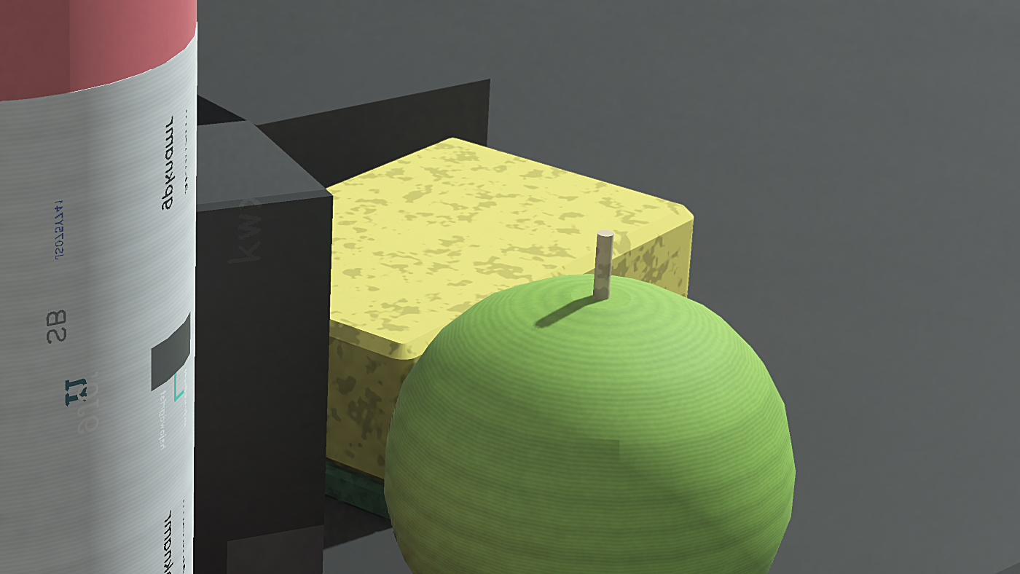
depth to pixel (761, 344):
54 centimetres
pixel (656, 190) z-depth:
61 centimetres
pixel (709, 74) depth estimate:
69 centimetres
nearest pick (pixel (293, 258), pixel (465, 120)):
pixel (293, 258)
